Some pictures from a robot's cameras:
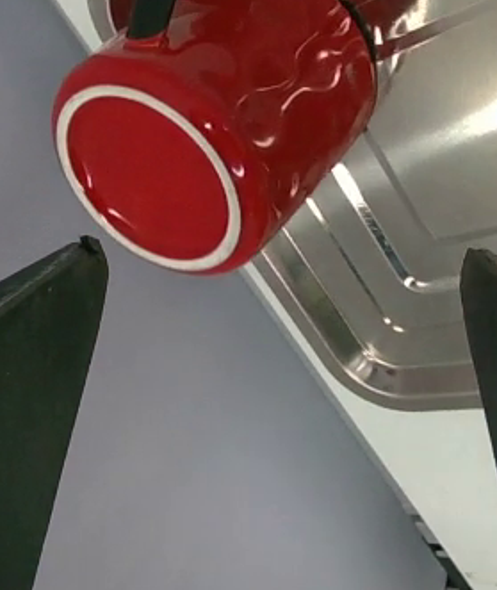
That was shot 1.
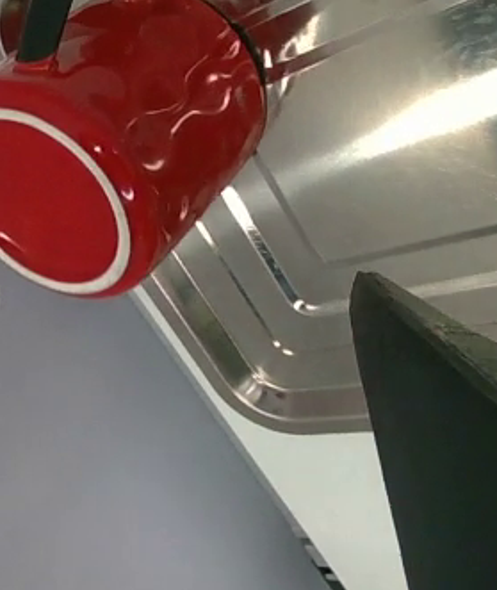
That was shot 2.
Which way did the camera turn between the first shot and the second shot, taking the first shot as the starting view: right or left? right
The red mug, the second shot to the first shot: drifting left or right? right
